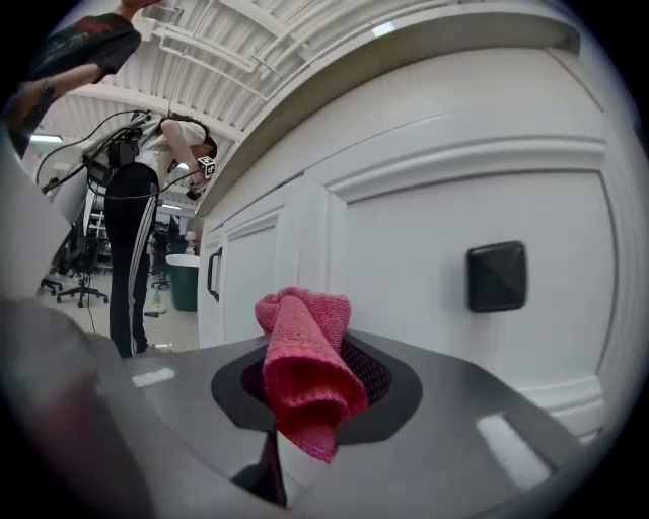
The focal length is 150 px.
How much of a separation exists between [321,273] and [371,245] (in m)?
0.049

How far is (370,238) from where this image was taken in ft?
0.348

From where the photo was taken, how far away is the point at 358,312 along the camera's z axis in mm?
107

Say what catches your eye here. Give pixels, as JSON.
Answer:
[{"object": "pink cloth", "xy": [303, 364]}]

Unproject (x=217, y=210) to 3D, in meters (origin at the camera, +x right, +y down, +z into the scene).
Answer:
(-0.329, -0.143, 0.401)

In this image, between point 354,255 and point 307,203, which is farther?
point 307,203

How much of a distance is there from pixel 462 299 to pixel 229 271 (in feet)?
1.136

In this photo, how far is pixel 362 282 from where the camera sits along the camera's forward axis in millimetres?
108

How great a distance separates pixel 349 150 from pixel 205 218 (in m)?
0.664

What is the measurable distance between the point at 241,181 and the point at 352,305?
0.329 m

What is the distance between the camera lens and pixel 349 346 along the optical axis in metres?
0.088

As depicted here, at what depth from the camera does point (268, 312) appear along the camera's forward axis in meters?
0.109

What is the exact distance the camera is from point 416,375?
0.160 feet

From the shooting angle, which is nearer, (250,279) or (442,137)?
(442,137)

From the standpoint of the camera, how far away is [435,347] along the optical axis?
0.073m

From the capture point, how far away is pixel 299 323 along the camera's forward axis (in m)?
0.079

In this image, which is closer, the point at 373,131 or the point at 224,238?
the point at 373,131

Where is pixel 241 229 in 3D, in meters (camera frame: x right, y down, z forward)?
(-0.148, -0.049, 0.251)
